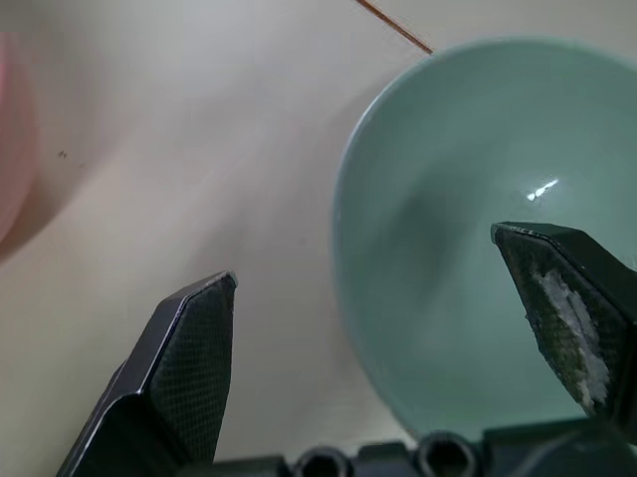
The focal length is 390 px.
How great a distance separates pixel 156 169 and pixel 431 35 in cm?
13.2

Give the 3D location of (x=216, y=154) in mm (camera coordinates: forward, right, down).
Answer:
(153, -38, -33)

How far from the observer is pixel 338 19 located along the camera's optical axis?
17.7 centimetres

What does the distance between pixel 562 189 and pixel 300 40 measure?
127 millimetres

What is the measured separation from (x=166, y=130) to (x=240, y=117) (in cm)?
2.9

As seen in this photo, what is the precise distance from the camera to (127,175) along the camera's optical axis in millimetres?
146

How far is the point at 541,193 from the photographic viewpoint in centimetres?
15.7

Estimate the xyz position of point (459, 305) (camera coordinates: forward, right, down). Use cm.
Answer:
(13.2, 4.9, 2.3)

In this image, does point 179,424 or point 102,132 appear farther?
point 102,132

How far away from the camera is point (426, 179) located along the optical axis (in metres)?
0.146

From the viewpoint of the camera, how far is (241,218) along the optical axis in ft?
0.486

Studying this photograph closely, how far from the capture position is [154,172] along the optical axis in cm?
14.8

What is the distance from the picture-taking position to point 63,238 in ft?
0.448

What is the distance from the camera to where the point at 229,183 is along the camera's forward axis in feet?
0.495

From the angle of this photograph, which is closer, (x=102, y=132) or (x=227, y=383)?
(x=227, y=383)

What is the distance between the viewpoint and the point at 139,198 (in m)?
0.145

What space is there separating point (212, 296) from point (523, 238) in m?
0.072

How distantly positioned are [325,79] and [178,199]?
0.081 metres

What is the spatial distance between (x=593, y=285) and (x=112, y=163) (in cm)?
15.1

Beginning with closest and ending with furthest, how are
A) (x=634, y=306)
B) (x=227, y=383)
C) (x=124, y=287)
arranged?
(x=634, y=306) → (x=227, y=383) → (x=124, y=287)

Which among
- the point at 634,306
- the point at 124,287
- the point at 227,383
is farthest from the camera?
the point at 124,287

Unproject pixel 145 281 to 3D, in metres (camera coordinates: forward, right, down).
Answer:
(0.138, -0.059, 0.015)

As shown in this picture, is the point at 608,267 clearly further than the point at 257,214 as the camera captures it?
No
